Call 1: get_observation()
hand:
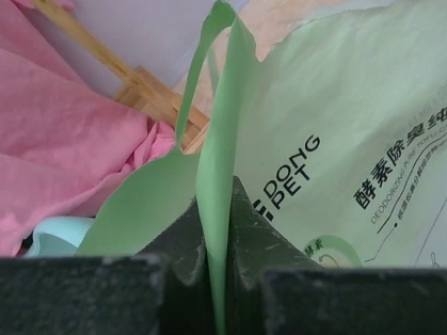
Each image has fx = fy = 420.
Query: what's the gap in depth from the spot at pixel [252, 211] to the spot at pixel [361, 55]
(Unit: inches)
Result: 2.2 in
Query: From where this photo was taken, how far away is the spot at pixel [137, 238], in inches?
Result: 6.6 in
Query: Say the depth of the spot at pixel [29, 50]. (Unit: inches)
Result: 19.1 in
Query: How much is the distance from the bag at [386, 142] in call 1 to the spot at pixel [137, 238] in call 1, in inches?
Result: 4.4 in
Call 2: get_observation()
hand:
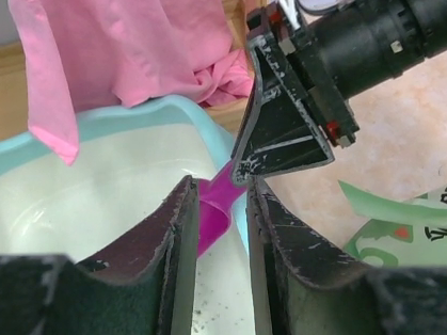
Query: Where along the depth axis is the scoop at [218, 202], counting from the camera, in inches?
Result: 13.4 in
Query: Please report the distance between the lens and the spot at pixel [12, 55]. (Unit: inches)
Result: 26.0 in
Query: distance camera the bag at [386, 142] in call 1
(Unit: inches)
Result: 7.1 in
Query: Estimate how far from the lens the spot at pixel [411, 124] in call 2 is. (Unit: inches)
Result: 23.4 in
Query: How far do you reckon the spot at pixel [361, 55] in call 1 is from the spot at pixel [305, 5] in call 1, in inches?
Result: 17.4 in
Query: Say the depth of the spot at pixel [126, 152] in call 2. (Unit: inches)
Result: 21.1 in
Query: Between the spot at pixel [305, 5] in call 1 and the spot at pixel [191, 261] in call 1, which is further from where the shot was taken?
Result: the spot at pixel [305, 5] in call 1
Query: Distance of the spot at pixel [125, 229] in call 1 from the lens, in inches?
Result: 6.7 in
